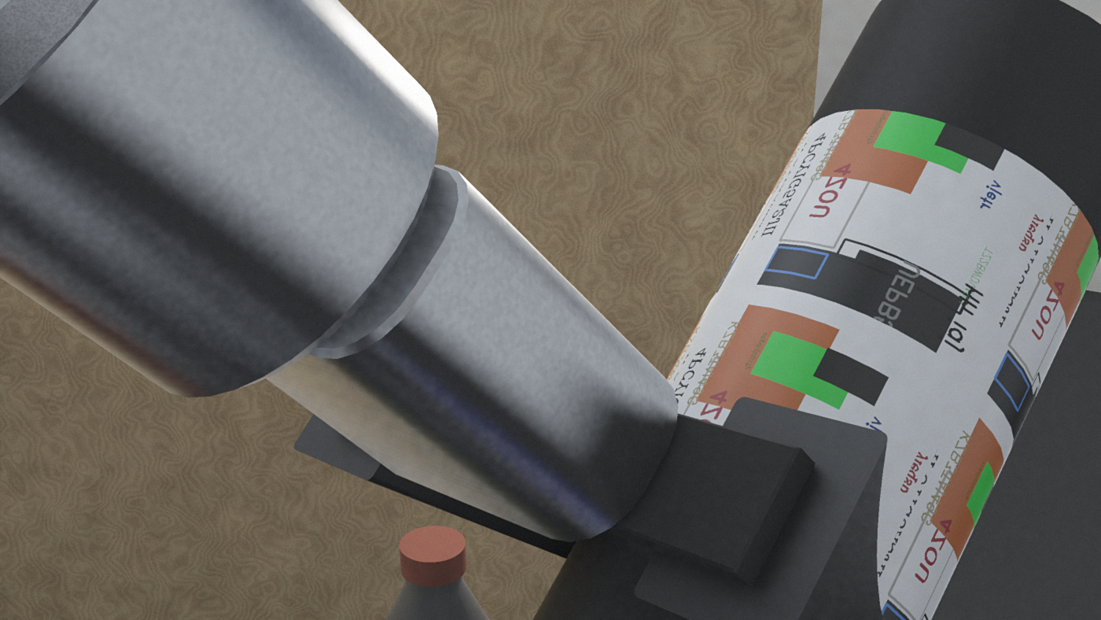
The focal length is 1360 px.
> From the camera's point of view, which is nearer: the spot at pixel <1082, 527> or the spot at pixel <937, 188>?
The spot at pixel <937, 188>
> Of the spot at pixel <1043, 300> and the spot at pixel <680, 596>, which sits deeper in the scene?
The spot at pixel <1043, 300>
> The spot at pixel <940, 7> vs the spot at pixel <480, 500>, which is nearer the lens?
The spot at pixel <480, 500>
> Estimate how far from the lens the spot at pixel <913, 272> is.
~0.286 meters
> What is the Euclidean distance between the spot at pixel <940, 7> and the spot at pixel <680, 596>?
~0.168 meters
> how far is it the spot at pixel <937, 188> to the spot at pixel <913, 272>
~0.021 meters
